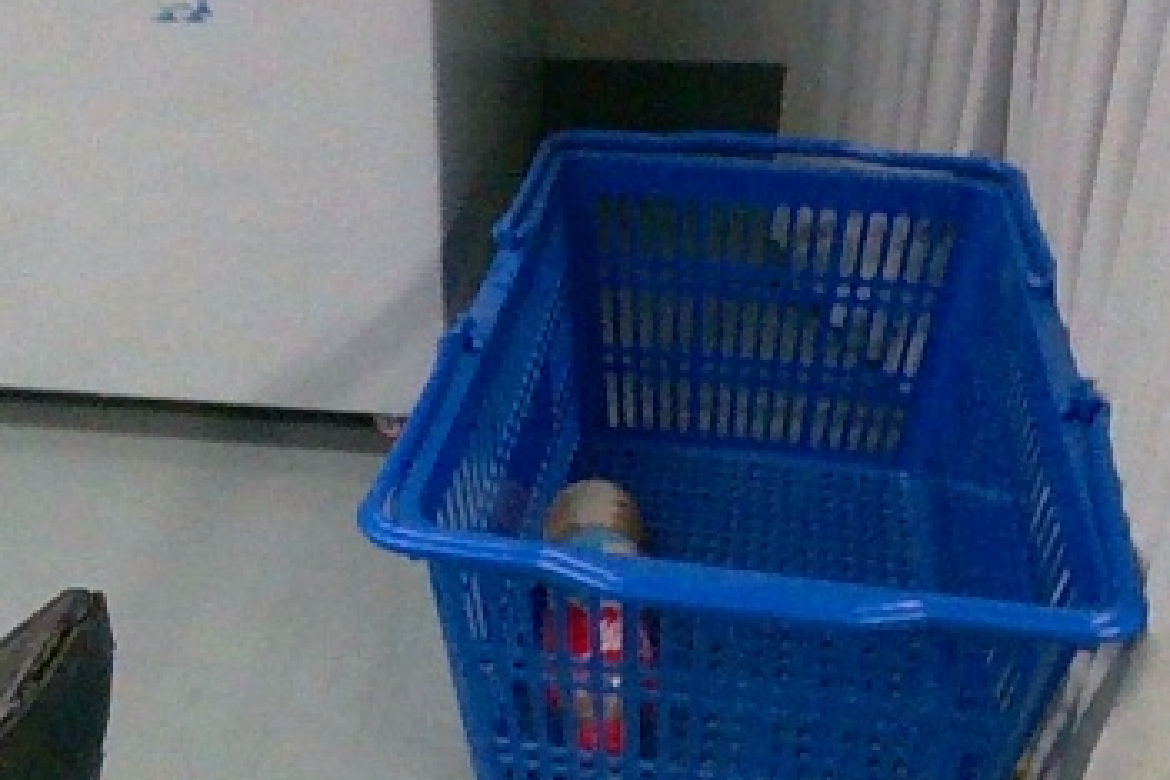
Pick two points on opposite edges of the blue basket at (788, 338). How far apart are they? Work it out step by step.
True span ≈ 32.7 cm
Edges: (387, 463), (1129, 549)
Apparent span = √((1129 − 387)² + (549 − 463)²) = 747 px
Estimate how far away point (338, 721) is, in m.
0.784
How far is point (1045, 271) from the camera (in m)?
0.711
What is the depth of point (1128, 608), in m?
0.525
